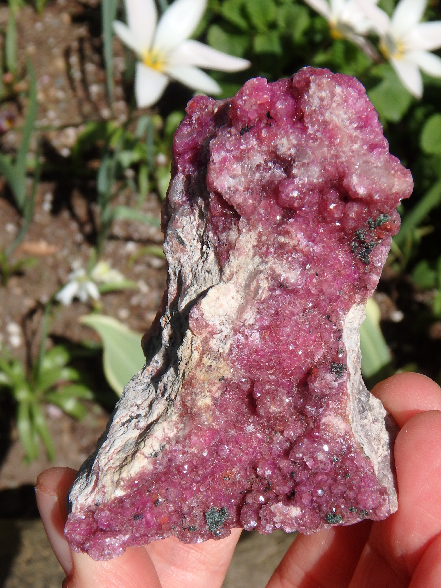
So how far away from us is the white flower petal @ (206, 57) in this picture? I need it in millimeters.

375mm.

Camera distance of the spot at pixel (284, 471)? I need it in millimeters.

270mm.

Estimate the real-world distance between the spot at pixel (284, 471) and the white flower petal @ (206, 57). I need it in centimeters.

19.6cm.

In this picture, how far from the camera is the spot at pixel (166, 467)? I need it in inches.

10.4in.

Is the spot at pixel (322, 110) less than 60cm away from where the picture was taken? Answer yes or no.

Yes.

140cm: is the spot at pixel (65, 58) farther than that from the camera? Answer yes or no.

No.

